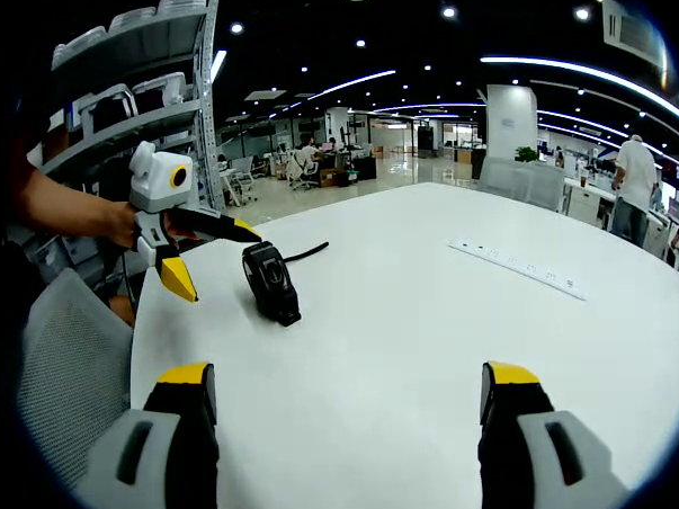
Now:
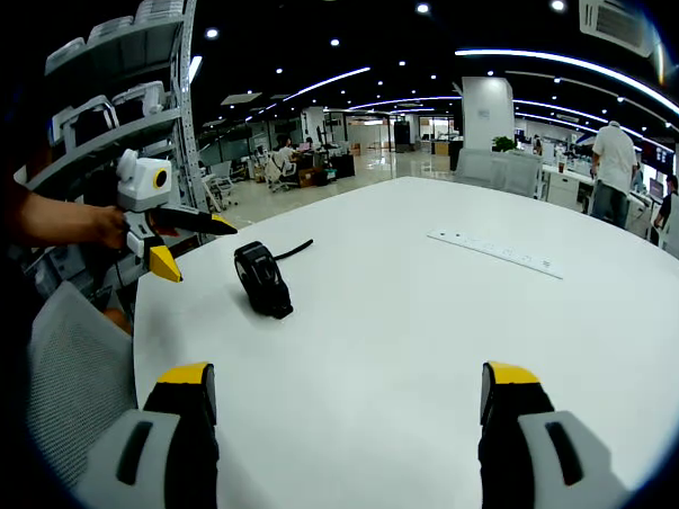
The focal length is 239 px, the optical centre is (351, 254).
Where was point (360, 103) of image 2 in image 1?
[385, 106]
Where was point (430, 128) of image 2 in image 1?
[454, 135]
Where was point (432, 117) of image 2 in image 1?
[456, 124]
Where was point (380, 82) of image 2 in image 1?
[405, 86]
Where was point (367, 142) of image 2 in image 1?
[390, 145]
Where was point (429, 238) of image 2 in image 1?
[450, 248]
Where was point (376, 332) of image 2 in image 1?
[388, 349]
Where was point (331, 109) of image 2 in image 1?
[356, 111]
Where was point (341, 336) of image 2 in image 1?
[350, 350]
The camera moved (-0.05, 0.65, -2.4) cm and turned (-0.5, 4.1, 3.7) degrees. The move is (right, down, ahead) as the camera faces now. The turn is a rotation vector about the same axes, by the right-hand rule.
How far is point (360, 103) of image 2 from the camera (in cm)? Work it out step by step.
Match in image 1: (385, 106)
Lens distortion: too large to triangulate
Depth ≈ 556.7 cm
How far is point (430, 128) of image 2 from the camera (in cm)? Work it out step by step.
Match in image 1: (454, 135)
Lens distortion: too large to triangulate
Depth ≈ 553.9 cm
